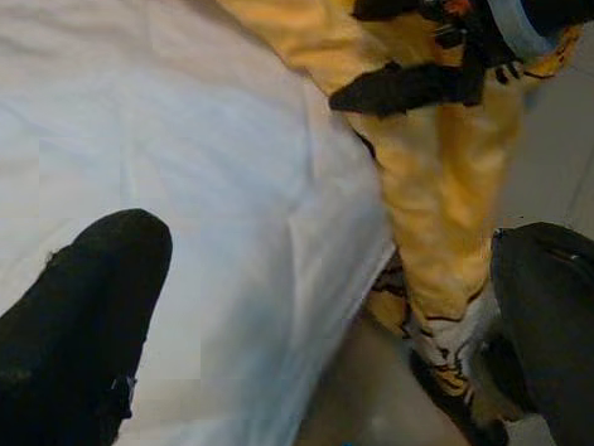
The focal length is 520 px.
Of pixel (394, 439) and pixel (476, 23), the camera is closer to pixel (476, 23).
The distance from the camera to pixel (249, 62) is 34.2 cm.
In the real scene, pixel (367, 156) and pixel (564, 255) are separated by 27.6 cm, point to point.
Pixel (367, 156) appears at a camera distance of 35.6 cm.
